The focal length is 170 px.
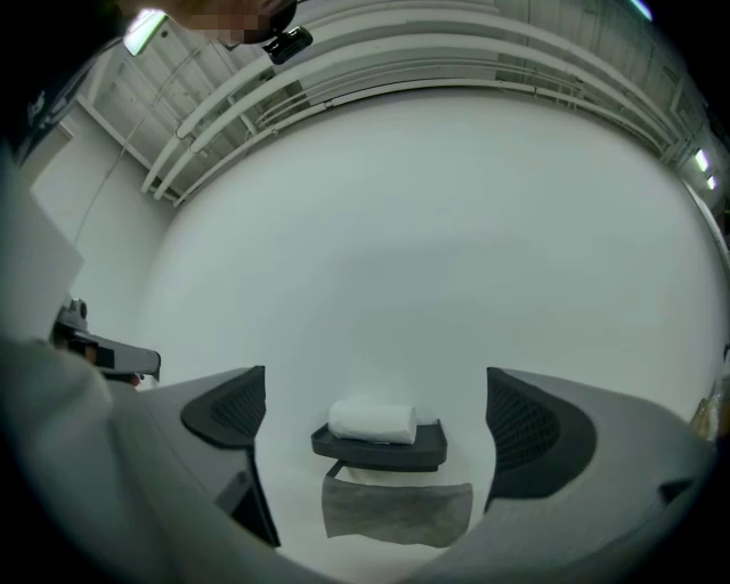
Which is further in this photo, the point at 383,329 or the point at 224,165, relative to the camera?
the point at 224,165

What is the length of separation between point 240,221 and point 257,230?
0.557 ft

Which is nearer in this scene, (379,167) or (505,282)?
(505,282)

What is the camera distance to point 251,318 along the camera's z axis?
1.256ft

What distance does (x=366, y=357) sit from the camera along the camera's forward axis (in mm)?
285

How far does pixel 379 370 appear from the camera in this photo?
0.893 ft

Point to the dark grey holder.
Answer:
(384, 448)

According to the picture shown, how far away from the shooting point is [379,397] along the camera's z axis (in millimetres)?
253

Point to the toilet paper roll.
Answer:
(373, 421)

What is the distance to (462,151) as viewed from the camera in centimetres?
41.2

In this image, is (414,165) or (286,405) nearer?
(286,405)

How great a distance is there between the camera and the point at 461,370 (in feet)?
0.784

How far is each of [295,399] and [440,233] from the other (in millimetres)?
441

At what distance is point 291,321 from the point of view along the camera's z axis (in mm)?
349

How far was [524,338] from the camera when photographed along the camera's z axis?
226 mm

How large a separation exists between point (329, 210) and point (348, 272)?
0.686 ft

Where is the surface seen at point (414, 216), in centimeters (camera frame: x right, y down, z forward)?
(10.8, -16.3, 36.2)

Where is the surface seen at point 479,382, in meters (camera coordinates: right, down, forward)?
(0.179, 0.149, 0.224)

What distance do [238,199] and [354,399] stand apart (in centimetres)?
95.5
